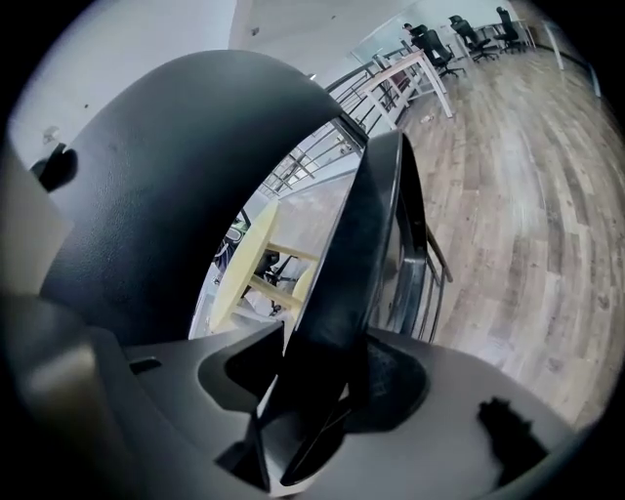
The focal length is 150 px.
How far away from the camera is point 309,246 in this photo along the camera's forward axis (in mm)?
1724

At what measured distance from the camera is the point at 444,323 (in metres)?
0.473

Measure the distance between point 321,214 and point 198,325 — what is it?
5.630ft

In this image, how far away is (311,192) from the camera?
2745 millimetres

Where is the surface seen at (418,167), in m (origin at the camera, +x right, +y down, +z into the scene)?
(0.868, -0.692, 0.998)

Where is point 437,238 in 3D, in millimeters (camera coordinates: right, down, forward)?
(672, -57, 670)

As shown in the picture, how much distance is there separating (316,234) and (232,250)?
93.1 cm

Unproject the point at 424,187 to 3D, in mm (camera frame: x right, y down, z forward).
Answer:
(788, -452, 878)

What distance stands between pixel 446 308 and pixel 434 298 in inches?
3.01

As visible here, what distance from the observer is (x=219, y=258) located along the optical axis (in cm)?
116.5

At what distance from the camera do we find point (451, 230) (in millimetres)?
623

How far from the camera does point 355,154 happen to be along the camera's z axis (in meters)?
1.765

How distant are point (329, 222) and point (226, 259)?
1.134 meters

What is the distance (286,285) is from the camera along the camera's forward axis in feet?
5.329

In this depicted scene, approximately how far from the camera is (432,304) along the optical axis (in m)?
0.557

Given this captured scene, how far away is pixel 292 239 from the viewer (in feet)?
7.341

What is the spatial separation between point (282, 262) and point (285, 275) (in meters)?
0.193
